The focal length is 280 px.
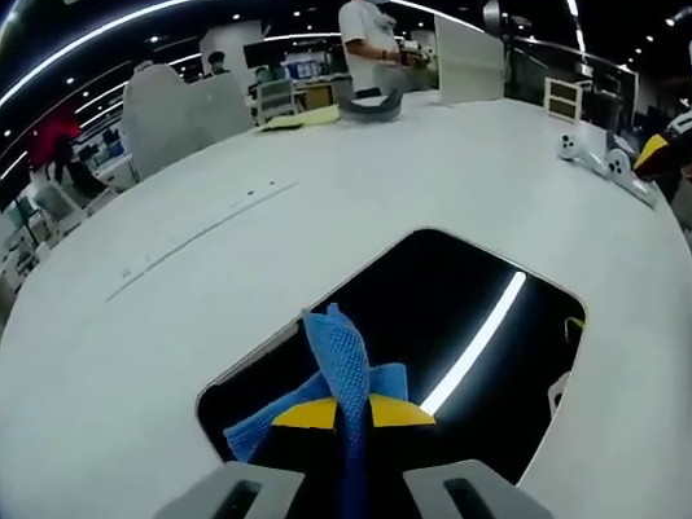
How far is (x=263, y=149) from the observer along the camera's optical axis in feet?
1.800

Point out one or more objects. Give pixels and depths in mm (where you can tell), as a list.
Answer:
- blue cloth (340,363): 111 mm
- mirror (460,311)

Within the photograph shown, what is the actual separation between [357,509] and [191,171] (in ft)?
2.242

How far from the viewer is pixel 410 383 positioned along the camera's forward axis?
0.128 metres

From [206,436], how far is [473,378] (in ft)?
0.489

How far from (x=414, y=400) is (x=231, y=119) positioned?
101.4 centimetres

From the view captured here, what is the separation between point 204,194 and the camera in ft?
1.300

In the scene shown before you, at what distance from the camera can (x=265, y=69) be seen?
10.225ft

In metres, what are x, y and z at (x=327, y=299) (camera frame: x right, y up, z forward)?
(-0.013, -0.027, 0.181)

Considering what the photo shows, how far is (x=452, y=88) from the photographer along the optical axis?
827mm

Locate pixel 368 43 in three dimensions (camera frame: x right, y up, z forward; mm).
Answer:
(117, 1139, 1101)

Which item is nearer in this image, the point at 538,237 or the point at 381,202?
the point at 538,237

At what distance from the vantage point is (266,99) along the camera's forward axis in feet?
8.062

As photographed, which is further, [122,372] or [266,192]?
[266,192]

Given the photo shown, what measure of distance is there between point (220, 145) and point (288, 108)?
2.391 m

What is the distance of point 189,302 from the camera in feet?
0.671

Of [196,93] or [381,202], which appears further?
[196,93]

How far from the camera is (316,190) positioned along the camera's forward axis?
32.9 cm
